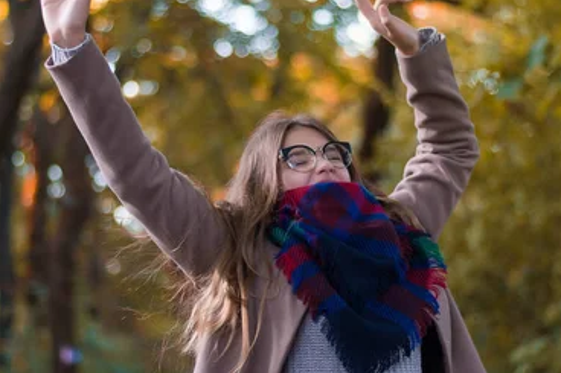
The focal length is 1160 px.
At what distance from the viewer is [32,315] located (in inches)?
568

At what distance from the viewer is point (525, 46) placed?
667 cm

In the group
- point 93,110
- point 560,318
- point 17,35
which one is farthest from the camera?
point 560,318

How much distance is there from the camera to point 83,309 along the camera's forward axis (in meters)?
13.5

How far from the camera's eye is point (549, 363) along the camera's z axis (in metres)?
9.04

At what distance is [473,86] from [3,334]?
10218mm

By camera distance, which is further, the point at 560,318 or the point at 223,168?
the point at 223,168

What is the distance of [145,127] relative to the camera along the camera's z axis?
1457cm

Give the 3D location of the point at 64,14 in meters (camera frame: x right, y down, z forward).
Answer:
(-0.53, -0.42, 2.86)

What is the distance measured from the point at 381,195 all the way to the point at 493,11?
870 centimetres

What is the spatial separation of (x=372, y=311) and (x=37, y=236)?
1187 cm

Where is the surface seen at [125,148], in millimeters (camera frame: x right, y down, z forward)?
(-372, -92, 2800)

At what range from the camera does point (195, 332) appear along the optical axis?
317 cm

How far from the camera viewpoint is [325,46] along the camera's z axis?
12.2 meters

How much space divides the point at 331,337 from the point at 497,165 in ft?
20.9

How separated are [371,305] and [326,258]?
168 millimetres

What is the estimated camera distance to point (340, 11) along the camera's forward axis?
38.1 feet

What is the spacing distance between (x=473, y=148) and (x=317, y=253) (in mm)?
855

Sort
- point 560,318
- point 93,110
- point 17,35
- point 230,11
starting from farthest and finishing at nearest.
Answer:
point 230,11, point 560,318, point 17,35, point 93,110

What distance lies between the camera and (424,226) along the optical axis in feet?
11.5

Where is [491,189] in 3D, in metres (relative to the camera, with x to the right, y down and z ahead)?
(1.70, 0.03, 9.23)

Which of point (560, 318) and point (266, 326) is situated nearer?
point (266, 326)

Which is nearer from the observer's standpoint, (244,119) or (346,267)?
(346,267)
